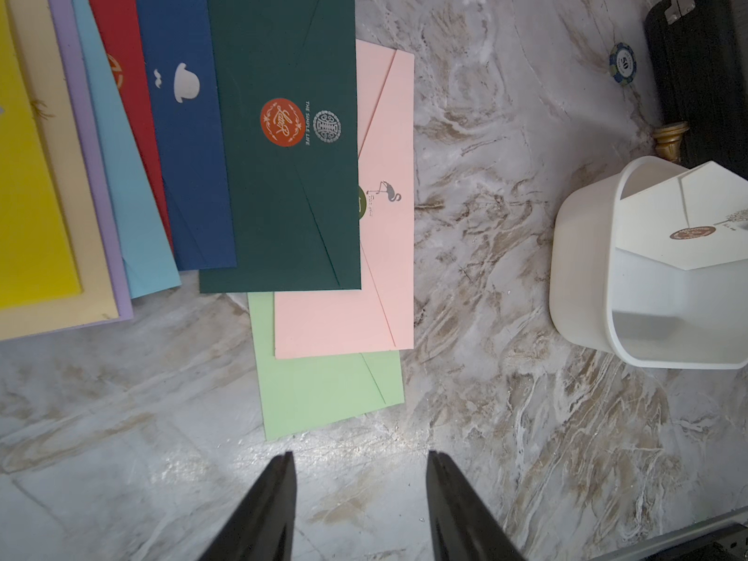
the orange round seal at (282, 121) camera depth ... 22 centimeters
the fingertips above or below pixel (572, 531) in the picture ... above
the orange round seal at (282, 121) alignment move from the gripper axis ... 6 centimeters left, then 9 centimeters up
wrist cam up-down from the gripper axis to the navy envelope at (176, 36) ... 13 centimeters up
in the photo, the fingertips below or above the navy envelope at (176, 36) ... below
